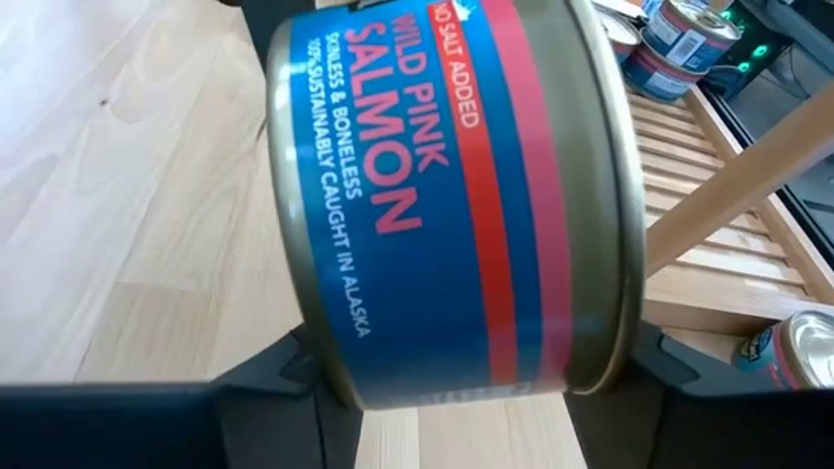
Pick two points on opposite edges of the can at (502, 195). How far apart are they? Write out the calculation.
Actual size ≈ 5.0 cm
Edges: (279, 211), (643, 185)
Apparent size = sqrt((643 - 279)^2 + (211 - 185)^2) = 365 px
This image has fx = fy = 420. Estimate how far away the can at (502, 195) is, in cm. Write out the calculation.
Depth = focal length * actual size / apparent size = 420 * 5.0 / 365 = 5.8 cm
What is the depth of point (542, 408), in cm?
21.5
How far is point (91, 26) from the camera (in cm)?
28.1
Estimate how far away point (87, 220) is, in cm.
20.0
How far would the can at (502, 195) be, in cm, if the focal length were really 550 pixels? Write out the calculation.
Depth = focal length * actual size / apparent size = 550 * 5.0 / 365 = 7.5 cm
